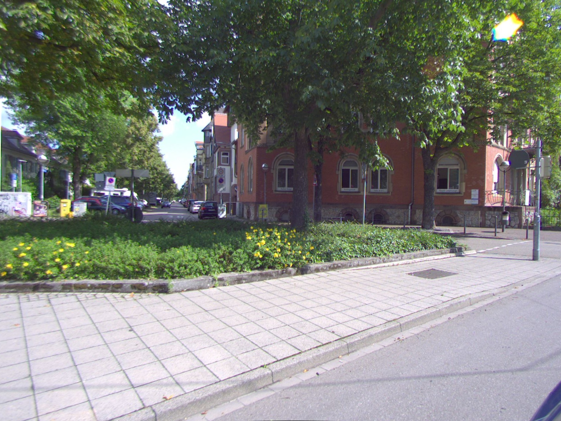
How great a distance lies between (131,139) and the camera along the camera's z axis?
3686 centimetres

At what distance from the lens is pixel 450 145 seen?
18689 mm

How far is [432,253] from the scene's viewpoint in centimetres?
971

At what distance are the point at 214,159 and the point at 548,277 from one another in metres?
51.4

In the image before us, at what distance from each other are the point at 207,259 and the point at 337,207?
63.6 ft

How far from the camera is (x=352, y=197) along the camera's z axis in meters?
24.2

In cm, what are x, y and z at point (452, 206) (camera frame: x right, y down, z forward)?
(1118, -23, 2210)

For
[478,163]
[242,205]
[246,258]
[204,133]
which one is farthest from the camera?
[204,133]

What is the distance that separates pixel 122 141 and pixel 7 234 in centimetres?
3358

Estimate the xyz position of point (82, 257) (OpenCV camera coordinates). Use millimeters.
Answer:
(-3017, 693, 5464)

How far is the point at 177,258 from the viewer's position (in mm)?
5470

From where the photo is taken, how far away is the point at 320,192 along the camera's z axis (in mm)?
24547

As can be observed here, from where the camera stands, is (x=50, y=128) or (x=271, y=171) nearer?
(x=271, y=171)

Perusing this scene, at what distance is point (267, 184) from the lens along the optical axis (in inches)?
970

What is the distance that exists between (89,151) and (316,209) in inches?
1115

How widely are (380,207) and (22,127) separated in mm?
37605

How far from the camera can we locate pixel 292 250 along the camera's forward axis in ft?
22.2

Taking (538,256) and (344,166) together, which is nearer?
(538,256)

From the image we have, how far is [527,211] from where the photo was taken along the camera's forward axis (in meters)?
20.6

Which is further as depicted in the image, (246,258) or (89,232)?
(89,232)

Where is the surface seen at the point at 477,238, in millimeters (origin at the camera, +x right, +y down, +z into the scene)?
(8896, 1220, 15402)

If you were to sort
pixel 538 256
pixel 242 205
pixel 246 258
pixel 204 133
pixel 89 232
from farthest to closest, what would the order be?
pixel 204 133 → pixel 242 205 → pixel 538 256 → pixel 89 232 → pixel 246 258

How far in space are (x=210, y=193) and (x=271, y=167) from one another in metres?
37.1
